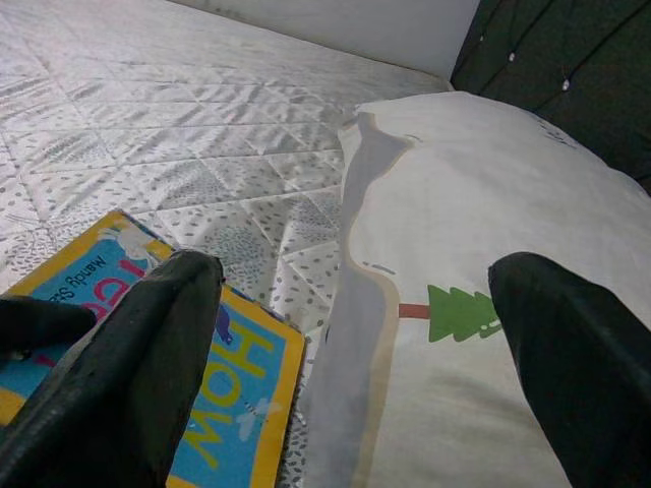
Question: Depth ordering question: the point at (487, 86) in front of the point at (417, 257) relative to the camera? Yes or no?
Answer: no

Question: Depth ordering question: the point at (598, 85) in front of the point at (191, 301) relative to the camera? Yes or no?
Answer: no

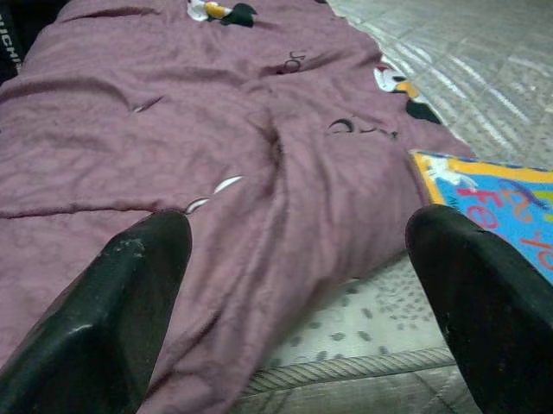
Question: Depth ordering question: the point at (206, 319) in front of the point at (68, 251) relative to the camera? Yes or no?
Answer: yes

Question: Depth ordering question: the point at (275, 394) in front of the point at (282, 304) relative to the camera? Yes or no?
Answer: no

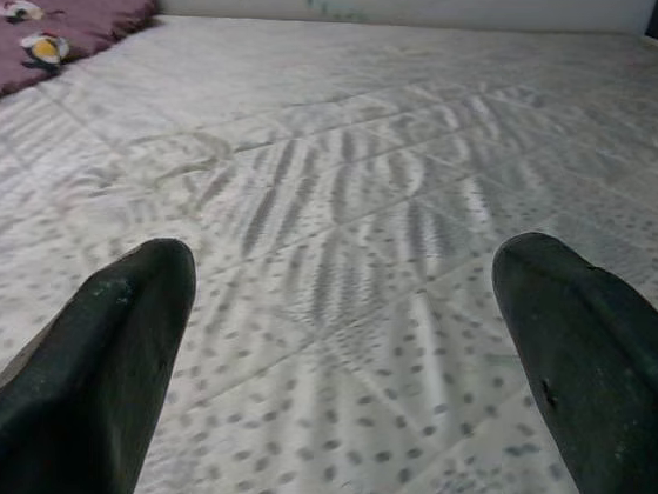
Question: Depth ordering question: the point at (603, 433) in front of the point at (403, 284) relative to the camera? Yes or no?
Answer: yes

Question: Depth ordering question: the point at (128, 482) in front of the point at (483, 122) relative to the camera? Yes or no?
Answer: yes

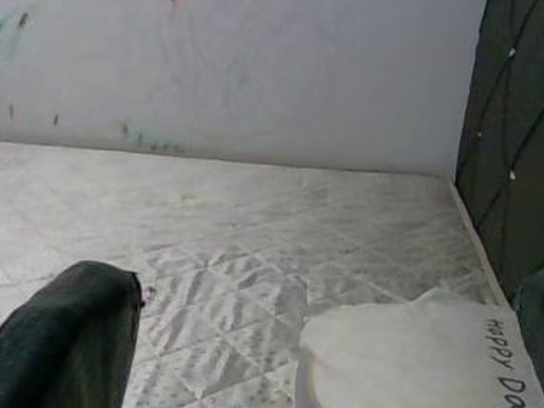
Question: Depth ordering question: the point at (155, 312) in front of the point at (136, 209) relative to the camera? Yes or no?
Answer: yes

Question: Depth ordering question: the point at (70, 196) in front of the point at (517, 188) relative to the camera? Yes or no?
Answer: no

